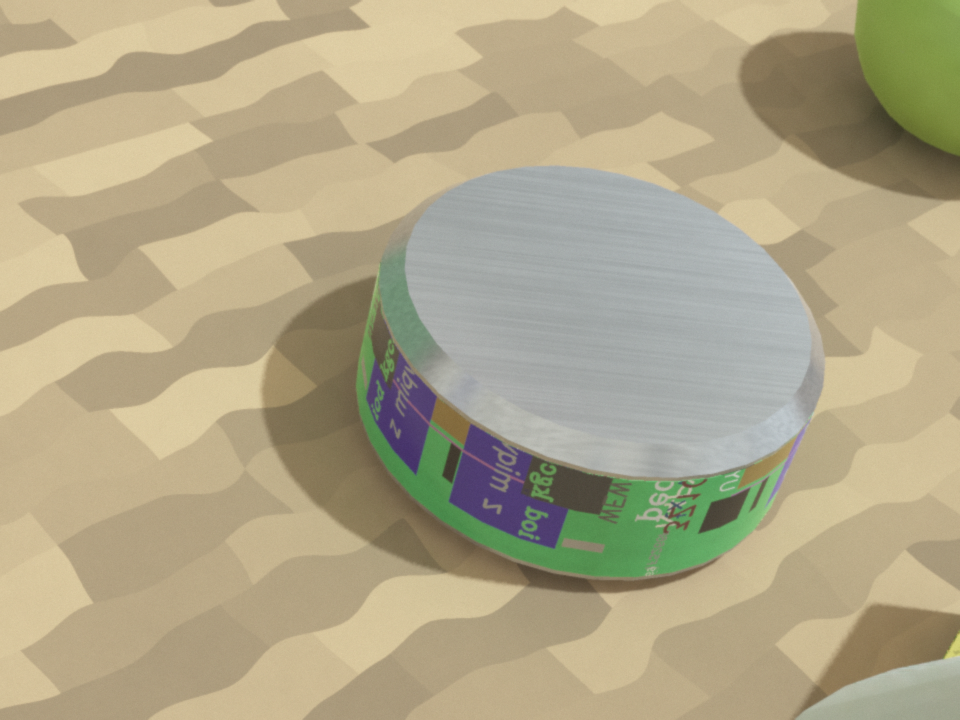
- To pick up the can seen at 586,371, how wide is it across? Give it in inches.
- about 3.2 inches
